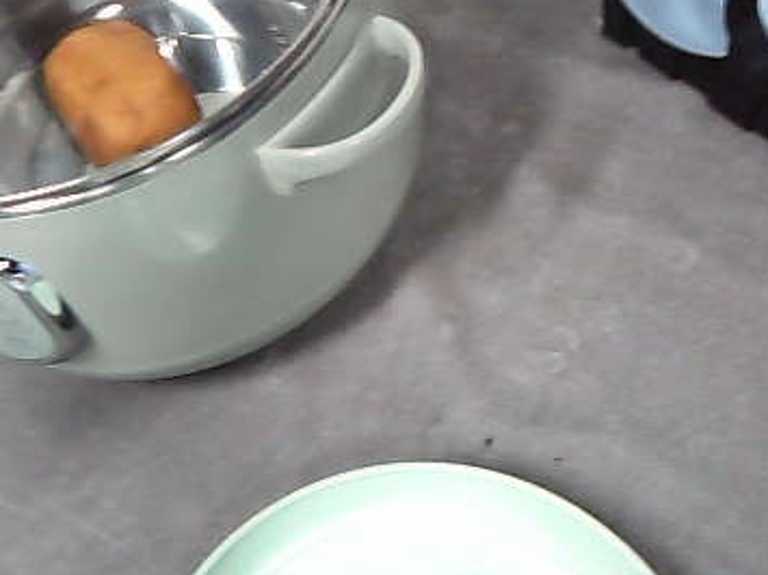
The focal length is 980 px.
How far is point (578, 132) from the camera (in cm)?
46.1
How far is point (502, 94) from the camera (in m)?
0.48
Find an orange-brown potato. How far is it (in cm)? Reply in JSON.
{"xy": [113, 89], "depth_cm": 40.8}
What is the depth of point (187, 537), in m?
0.41
